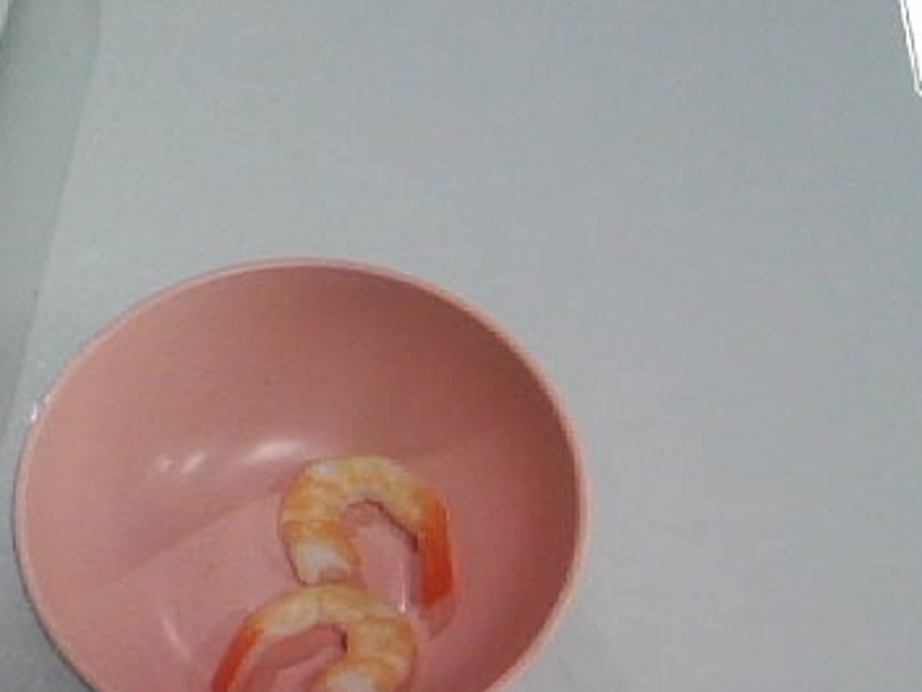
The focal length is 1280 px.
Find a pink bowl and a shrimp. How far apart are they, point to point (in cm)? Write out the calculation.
Pink bowl: at (259, 369), depth ≈ 35.0 cm
Shrimp: at (351, 690), depth ≈ 32.3 cm
Difference in the image plane ≈ 8.6 cm
Depth difference = 35.0 − 32.3 = 2.7 cm
Distance = √(difference in the image plane² + depth difference²) = √(8.6² + 2.7²) = 9.0 cm
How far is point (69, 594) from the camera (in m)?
0.305
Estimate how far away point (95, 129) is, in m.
0.440
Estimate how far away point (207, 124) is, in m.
0.440
